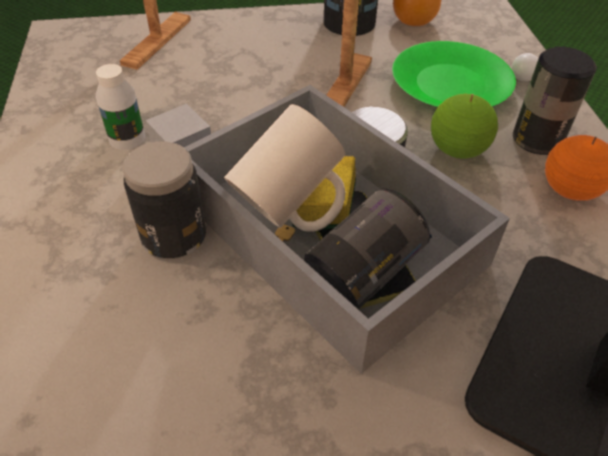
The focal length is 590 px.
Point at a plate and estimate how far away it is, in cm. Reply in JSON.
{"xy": [452, 72], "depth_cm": 88.1}
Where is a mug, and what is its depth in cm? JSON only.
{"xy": [290, 169], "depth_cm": 56.6}
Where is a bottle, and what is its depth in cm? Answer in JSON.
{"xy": [119, 108], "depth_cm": 71.5}
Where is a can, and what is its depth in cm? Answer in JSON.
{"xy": [553, 99], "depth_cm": 69.8}
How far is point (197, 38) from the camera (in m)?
0.95
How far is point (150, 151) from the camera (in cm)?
58.9
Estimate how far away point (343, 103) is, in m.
0.82
